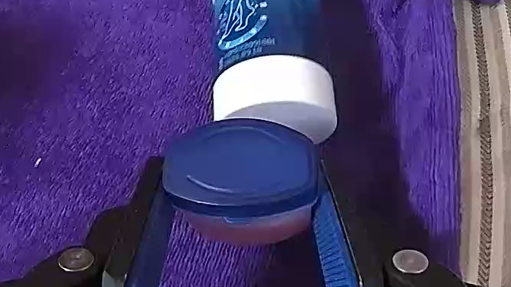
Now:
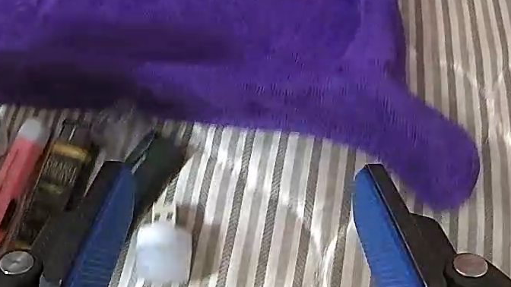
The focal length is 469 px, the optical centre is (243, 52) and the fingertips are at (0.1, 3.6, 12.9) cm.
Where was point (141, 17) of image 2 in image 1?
[7, 229]
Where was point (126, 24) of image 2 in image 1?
out of view
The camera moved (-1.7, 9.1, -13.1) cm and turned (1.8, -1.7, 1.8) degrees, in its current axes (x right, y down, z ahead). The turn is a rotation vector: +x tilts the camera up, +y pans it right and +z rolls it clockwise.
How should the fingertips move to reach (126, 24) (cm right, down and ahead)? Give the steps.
Match in image 1: out of view, so can't triangulate
Depth by eye ≈ 27.4 cm
Right of the camera ≈ -7.0 cm
Down from the camera ≈ -1.7 cm
Offset = (right, down, depth) - fingertips = (-7.0, -1.7, 27.4) - (0.1, 3.6, 12.9) = (-7.1, -5.3, 14.5) cm
Between the fingers? no
